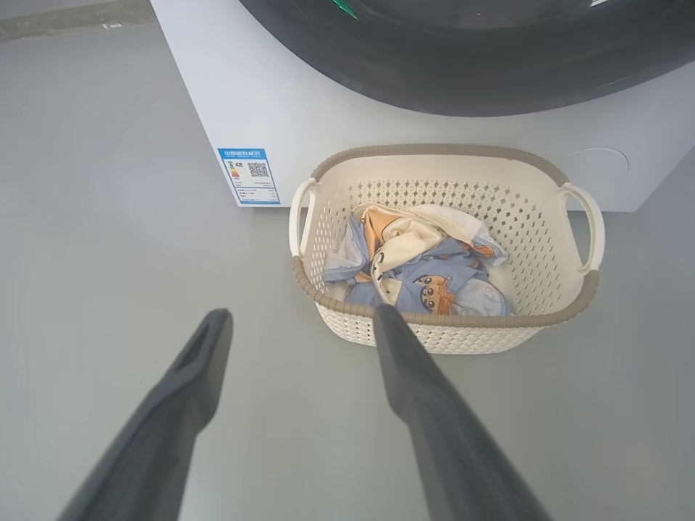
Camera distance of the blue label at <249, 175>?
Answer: 47.7cm
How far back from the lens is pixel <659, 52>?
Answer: 27.7cm
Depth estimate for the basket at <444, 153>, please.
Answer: 41.9cm
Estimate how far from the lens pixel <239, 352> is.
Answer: 43.0cm
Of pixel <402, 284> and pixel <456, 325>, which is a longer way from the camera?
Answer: pixel <402, 284>
